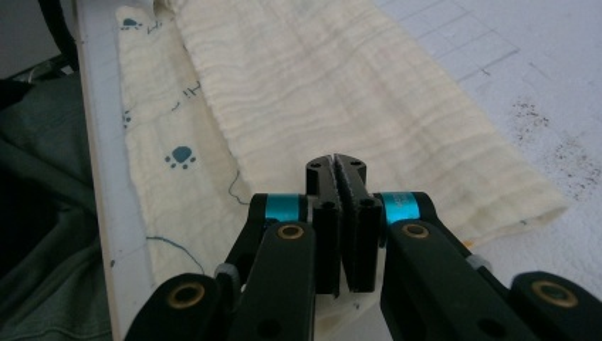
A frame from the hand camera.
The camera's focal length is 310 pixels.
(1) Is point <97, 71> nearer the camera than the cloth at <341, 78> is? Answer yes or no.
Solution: no
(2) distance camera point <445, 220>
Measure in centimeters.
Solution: 13.1 cm
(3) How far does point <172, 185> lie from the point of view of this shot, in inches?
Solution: 6.5 in
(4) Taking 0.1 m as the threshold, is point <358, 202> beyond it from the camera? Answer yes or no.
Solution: no
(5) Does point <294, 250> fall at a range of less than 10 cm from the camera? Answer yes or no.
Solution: yes
